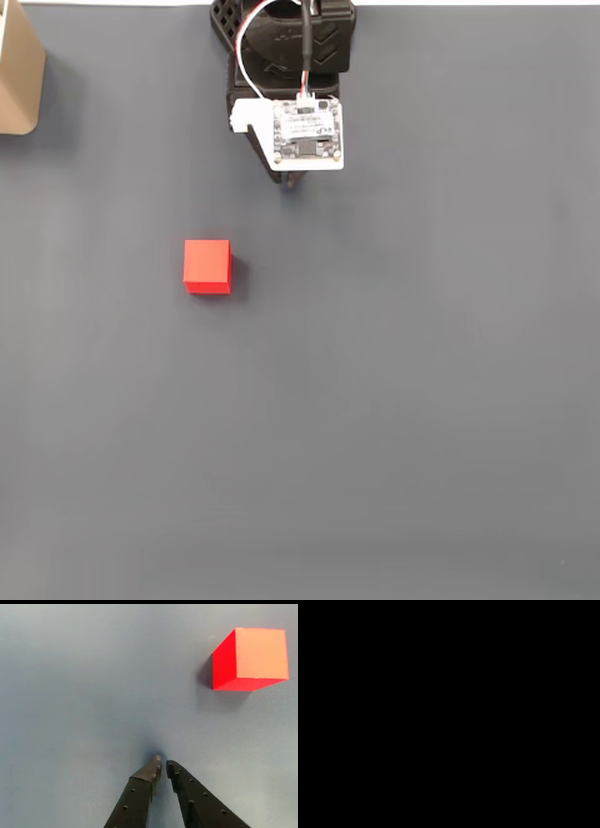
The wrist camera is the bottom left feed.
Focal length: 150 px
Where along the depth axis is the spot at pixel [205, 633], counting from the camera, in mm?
Around 156 mm
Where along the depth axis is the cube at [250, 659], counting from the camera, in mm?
Around 116 mm
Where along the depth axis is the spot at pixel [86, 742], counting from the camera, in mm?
Around 147 mm
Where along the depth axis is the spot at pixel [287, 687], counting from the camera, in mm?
Around 153 mm
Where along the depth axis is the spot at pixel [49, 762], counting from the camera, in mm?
Around 146 mm
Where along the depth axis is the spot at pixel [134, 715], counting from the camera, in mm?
Around 150 mm
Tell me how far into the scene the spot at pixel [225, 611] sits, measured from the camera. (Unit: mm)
Around 158 mm
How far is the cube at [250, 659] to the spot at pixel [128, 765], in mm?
Around 131 mm
